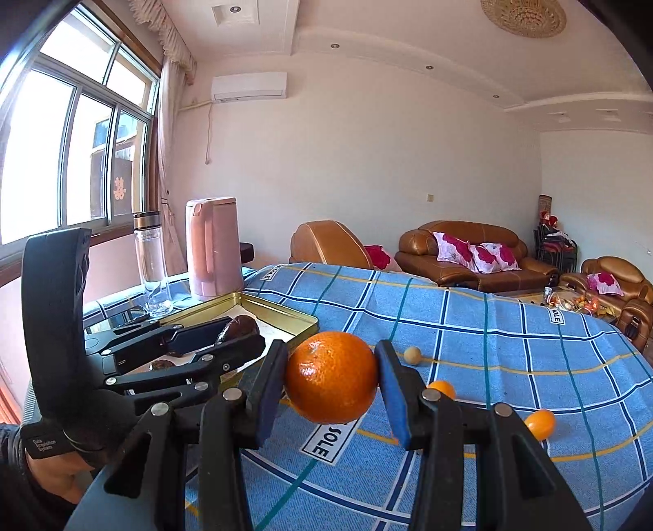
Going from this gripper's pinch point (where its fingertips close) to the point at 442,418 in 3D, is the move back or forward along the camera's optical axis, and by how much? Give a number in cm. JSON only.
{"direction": "back", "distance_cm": 6.9}

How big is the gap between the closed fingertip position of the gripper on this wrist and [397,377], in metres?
0.051

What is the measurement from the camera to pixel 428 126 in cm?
245.1

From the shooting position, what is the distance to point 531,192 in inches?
115.34

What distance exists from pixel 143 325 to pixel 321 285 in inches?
15.06

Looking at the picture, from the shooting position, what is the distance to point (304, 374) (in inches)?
3.80

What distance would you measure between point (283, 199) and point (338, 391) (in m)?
2.576

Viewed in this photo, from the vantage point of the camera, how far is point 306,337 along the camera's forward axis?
315 mm

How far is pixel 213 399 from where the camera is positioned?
7.0cm

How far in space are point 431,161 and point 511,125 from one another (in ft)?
6.383

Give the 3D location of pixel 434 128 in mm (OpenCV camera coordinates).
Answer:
(1289, -1873, 2465)

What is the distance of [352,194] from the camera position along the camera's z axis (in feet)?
8.431

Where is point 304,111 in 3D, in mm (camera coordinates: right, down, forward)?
(-264, -1787, 2193)

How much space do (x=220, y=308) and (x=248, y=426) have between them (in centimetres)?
39.3

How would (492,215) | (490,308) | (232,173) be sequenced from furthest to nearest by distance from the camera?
(492,215)
(232,173)
(490,308)

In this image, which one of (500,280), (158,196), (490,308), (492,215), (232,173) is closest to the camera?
(490,308)

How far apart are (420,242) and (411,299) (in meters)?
2.245

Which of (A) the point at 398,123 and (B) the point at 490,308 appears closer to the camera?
(B) the point at 490,308

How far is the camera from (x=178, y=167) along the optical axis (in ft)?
6.947

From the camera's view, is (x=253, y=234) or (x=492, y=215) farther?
(x=492, y=215)

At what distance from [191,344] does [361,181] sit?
2672mm

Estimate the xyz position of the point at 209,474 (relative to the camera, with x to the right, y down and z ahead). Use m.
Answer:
(-0.028, 0.045, 0.041)

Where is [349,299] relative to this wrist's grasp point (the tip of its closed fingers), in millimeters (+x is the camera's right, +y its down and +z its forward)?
(38, -3, 344)

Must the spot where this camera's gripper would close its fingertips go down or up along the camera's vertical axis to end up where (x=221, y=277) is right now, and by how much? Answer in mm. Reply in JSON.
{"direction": "up", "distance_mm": 44}

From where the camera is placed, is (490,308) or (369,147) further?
(369,147)

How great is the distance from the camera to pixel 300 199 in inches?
98.27

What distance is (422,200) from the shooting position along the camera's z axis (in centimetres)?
270.9
